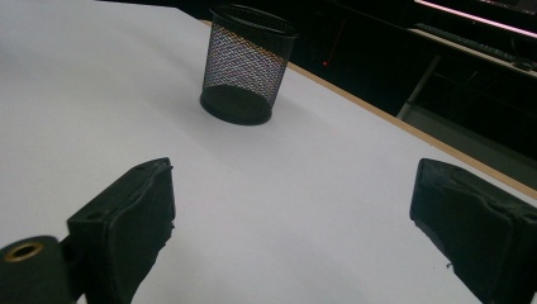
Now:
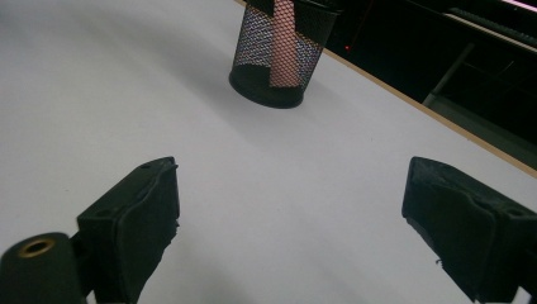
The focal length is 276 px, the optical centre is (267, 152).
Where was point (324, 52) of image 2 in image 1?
[292, 69]
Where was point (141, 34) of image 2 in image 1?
[112, 60]
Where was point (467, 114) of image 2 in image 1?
[442, 121]
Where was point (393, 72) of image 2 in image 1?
[369, 85]
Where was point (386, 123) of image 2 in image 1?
[355, 134]
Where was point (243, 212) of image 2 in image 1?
[210, 227]
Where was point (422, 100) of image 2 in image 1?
[397, 111]
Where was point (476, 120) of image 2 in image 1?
[450, 127]
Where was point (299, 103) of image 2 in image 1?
[268, 119]
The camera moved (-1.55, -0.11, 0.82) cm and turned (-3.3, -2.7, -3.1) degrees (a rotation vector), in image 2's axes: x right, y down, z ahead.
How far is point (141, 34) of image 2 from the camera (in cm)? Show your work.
Same point in image 1: (112, 60)
Lens distortion: small
With the camera's turn undone = (112, 60) rotated by (3.3, 2.7, 3.1) degrees = (131, 37)
Disparity in x = 131 − 141 = -10 px
Pixels from centre = 131 − 267 = -136 px
Depth = (focal length × move right − pixels from centre × move ahead) ÷ disparity = (276 × (-1.55) − (-136) × 0.82) ÷ (-10) = (-427.8 − (-111.52)) ÷ (-10) = -316.28 ÷ (-10) = 31.6 cm
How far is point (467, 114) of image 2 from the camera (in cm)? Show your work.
Same point in image 1: (442, 121)
Lens distortion: small
With the camera's turn undone = (442, 121) rotated by (3.3, 2.7, 3.1) degrees = (464, 114)
Disparity in x = 464 − 467 = -3 px, too small to triangulate
Depth by eye ≈ 141.8 cm
